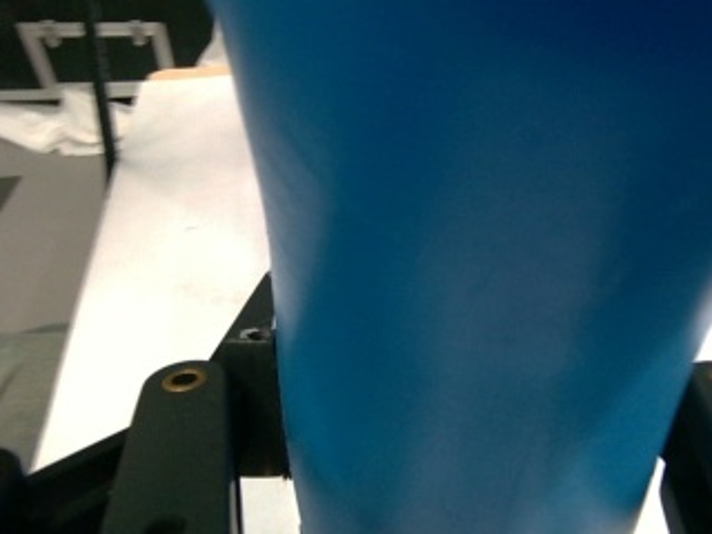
Tell me how far into the scene the surface at 123,216 sits, measured from the camera.
It's 34.7 cm away.
How far is the surface at 354,472 from the blue bottle at 512,277?
Around 3.9 cm, point to point.
camera to the blue bottle at 512,277 distance pls
Somewhere near 4.7 cm.
Guess how far the surface at 666,65 is from the lens.
It's about 3.5 cm away.
how far away is the surface at 99,194 from the camera in this shot
Somewhere near 147.6 cm.
So how far away from us is the surface at 686,199 in this picture?
The camera is 4.2 cm from the surface at 686,199.
